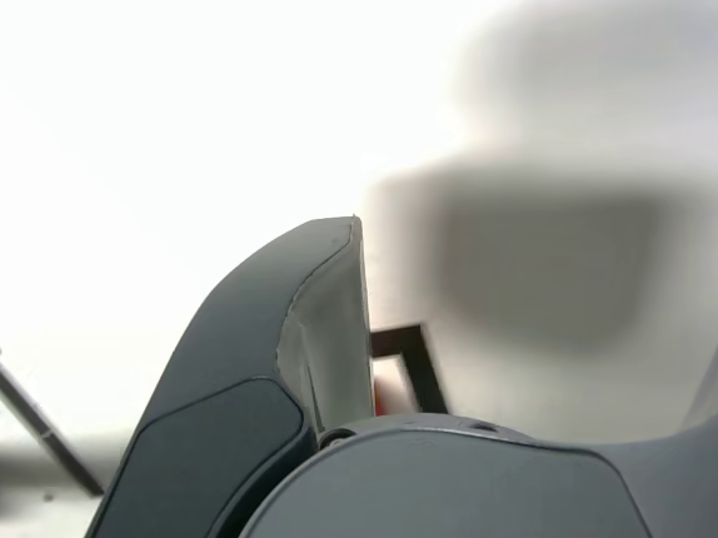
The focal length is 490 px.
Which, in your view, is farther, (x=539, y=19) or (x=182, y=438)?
(x=539, y=19)

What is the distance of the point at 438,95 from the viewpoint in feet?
0.60

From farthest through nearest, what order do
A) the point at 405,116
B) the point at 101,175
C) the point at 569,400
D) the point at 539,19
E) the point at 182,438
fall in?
1. the point at 569,400
2. the point at 101,175
3. the point at 405,116
4. the point at 539,19
5. the point at 182,438

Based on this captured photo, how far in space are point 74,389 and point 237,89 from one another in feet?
0.75

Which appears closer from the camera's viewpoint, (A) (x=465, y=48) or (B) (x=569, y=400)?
(A) (x=465, y=48)

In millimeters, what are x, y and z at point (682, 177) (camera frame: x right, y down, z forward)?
(123, -35, 184)

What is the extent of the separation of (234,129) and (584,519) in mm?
191

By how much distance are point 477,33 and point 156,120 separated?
0.441 ft

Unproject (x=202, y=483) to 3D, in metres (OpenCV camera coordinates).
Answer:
(-0.020, 0.027, 0.062)

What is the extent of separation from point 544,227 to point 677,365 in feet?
0.32

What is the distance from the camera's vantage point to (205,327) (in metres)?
0.09

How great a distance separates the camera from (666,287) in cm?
20.8

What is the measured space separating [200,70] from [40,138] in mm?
88

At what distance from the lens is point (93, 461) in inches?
13.51

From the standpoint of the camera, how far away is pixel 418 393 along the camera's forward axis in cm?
26.2

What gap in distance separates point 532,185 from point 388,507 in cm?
16.8

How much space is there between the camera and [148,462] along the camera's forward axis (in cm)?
6.5

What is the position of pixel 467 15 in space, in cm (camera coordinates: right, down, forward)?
(3.8, -8.8, 16.9)

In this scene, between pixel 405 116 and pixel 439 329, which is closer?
pixel 405 116

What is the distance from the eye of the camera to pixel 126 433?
12.64 inches

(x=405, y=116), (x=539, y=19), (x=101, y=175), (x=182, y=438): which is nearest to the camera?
(x=182, y=438)

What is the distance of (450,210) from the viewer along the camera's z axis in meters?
0.21

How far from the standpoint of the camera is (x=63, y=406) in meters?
0.32
